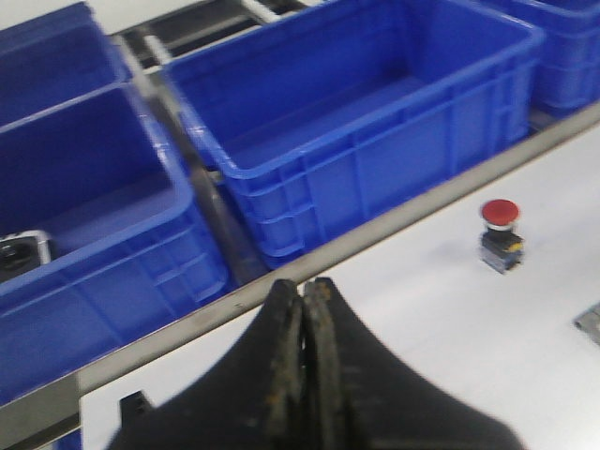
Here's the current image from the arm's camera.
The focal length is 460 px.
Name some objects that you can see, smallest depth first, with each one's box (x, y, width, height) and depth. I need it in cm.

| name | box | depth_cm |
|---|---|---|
| black plastic part | [110, 278, 413, 172] | 10.7 |
| blue plastic bin | [478, 0, 122, 117] | 63.5 |
| silver metal object | [0, 230, 52, 34] | 63.9 |
| blue plastic bin | [0, 85, 228, 319] | 71.7 |
| blue plastic bin | [167, 0, 376, 267] | 78.4 |
| blue plastic bin | [0, 3, 130, 125] | 89.7 |

